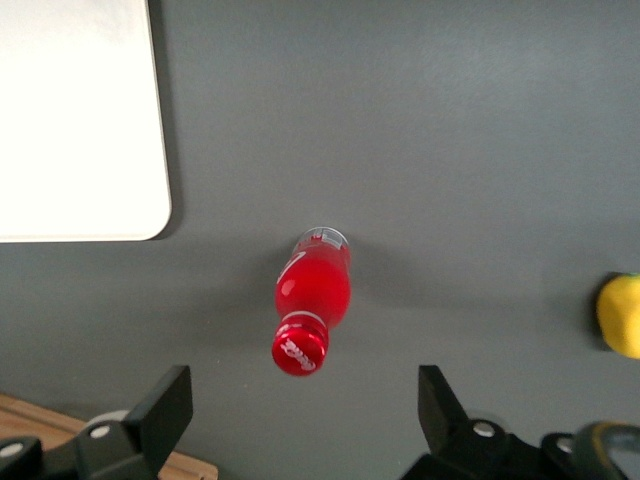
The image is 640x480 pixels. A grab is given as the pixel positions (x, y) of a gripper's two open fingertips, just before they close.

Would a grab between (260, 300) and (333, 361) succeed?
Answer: Yes

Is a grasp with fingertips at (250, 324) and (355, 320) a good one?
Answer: Yes

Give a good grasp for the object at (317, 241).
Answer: [[252, 320], [352, 315]]

